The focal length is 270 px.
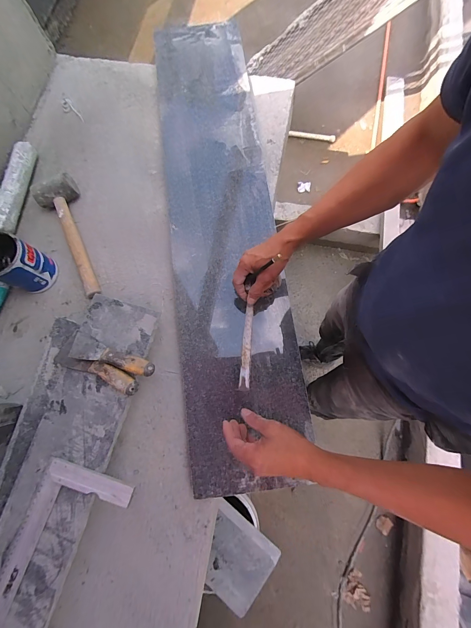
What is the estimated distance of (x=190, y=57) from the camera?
2.700 ft

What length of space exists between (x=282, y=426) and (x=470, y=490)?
227 millimetres

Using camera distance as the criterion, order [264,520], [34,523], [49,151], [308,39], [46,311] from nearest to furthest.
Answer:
[34,523] < [46,311] < [49,151] < [264,520] < [308,39]

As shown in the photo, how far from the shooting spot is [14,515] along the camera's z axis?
486 mm

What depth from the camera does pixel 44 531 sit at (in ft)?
1.573

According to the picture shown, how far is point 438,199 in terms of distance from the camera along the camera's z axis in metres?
0.247

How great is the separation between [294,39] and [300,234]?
1.672 m

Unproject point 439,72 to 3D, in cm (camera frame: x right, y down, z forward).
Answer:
(118.3, -140.4, 158.0)

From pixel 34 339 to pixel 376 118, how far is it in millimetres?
2201

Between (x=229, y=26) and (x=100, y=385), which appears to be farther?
(x=229, y=26)

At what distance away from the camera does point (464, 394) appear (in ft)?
0.863

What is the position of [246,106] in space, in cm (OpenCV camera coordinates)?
(3.3, -58.7, 77.1)

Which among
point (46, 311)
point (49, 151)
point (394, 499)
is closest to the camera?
point (394, 499)

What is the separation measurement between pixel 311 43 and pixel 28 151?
1.415 m

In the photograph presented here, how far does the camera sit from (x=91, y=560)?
0.537 m

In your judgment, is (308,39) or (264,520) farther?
(308,39)

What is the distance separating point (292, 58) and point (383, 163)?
60.18 inches

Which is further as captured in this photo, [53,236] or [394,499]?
[53,236]

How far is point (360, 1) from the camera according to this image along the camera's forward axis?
1.174 m

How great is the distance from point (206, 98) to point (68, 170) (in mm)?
447

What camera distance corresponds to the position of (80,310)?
66.3 centimetres

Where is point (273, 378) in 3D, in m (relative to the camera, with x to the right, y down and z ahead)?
(0.082, 0.139, 0.586)

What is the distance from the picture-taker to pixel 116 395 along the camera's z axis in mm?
537
